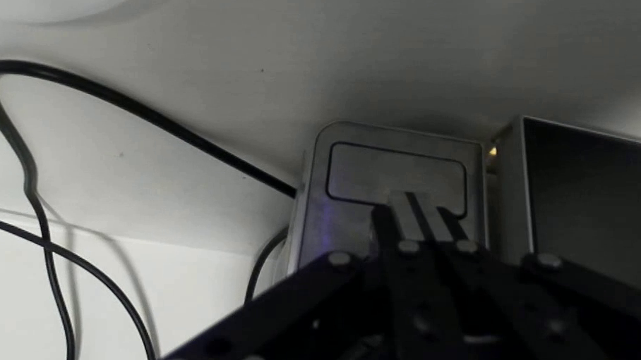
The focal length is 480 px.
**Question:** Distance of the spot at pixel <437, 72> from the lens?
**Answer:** Approx. 20.2 cm.

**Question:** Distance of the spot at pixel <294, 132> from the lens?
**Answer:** Approx. 25.9 cm.

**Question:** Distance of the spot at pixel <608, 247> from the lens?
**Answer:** Approx. 18.5 cm.

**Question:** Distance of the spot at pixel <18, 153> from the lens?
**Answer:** Approx. 31.6 cm.

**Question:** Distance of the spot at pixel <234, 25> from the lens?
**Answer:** Approx. 18.9 cm.

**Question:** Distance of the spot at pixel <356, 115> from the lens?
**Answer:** Approx. 23.7 cm.

